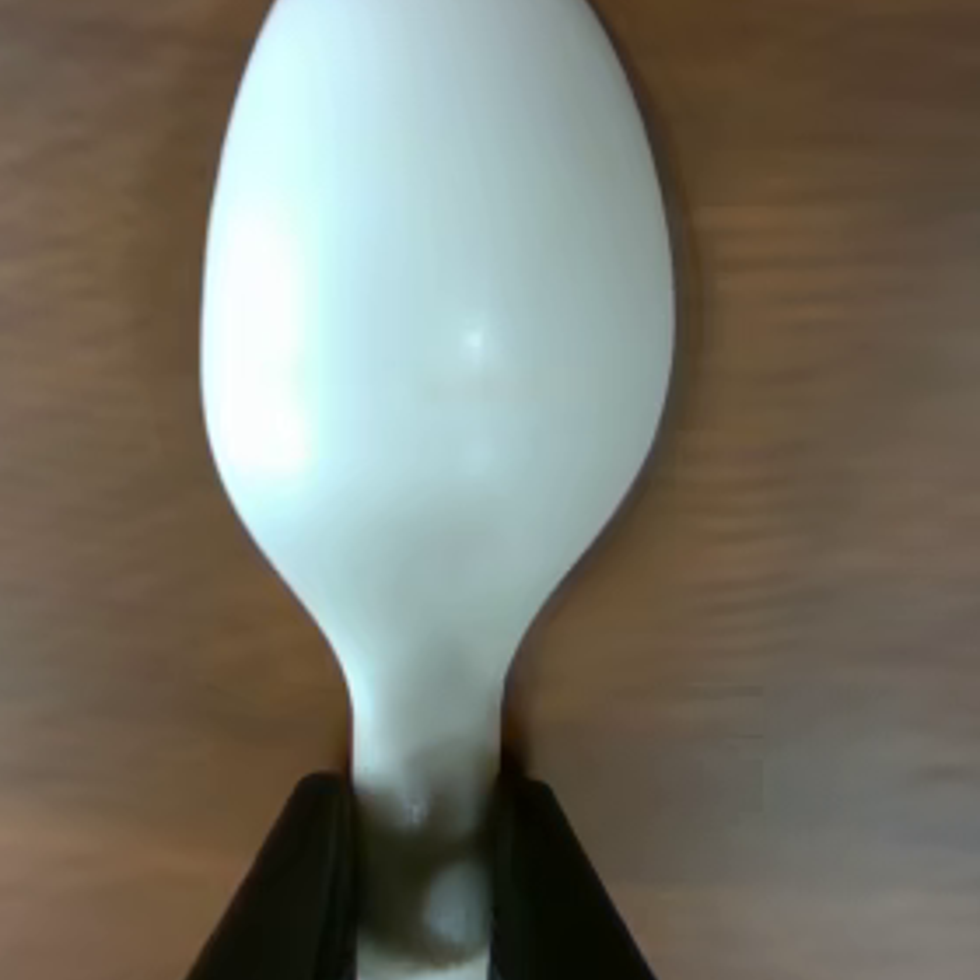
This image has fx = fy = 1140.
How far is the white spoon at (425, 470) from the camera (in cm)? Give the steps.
Physical size ≈ 3.1 cm
Edge pixels: (218, 470), (638, 470)
Apparent size = 638 − 218 = 420 px
Depth = focal length × physical size ÷ apparent size = 1140 × 3.1 ÷ 420 = 8.4 cm
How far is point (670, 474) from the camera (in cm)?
8.8
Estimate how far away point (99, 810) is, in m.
0.097
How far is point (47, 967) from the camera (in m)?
0.102
